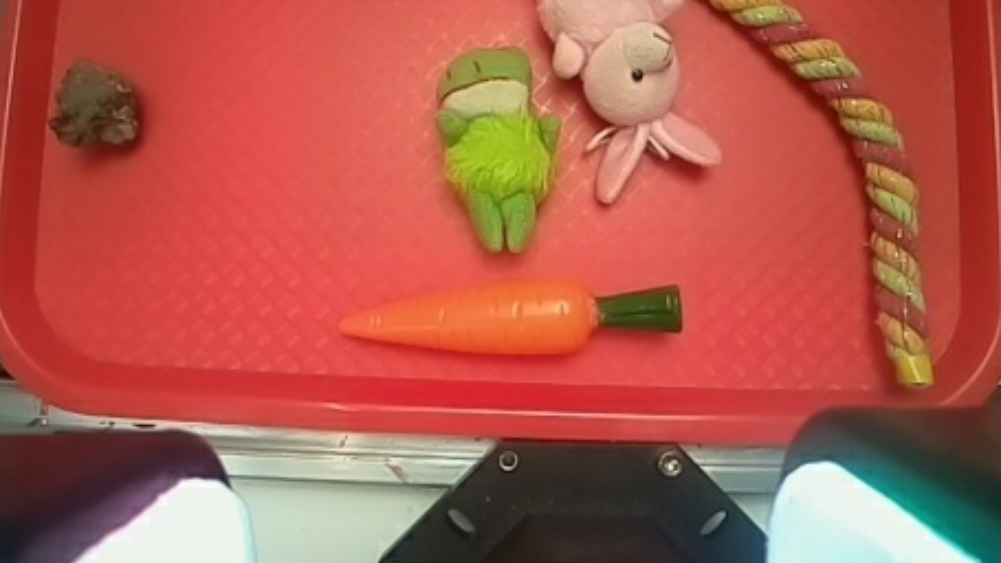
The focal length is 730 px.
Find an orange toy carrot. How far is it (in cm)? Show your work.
Position in the image: (509, 319)
Edge pixels: (346, 317), (683, 317)
Size in the image = 683 - 346 = 337 px
Actual size ~ 12.7 cm
Distance = focal length * actual size / size in the image = 730 * 12.7 / 337 = 27.5 cm
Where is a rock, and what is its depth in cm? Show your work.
Position in the image: (97, 106)
Edge pixels: (53, 103), (139, 103)
Size in the image = 139 - 53 = 86 px
Actual size ~ 3.3 cm
Distance = focal length * actual size / size in the image = 730 * 3.3 / 86 = 28.0 cm
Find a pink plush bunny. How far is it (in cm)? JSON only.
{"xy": [621, 53], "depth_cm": 26.9}
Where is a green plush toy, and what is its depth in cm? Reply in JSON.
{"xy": [496, 146], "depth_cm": 26.5}
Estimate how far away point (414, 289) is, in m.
0.287
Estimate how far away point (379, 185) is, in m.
0.294
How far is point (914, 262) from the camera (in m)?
0.271
